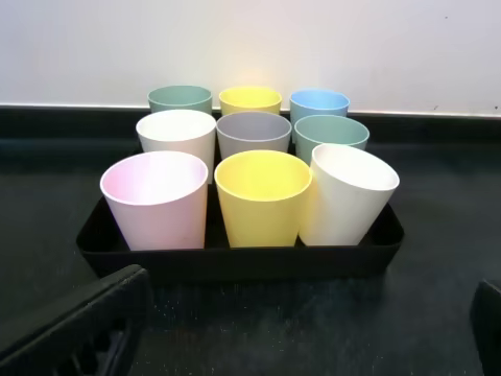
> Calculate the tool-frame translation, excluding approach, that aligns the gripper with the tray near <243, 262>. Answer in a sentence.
The alignment correction needed for the tray near <243, 262> in the gripper's frame is 48 mm left and 96 mm down.
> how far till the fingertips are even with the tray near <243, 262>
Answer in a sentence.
The fingertips would draw level with the tray near <243, 262> after a forward move of 138 mm.
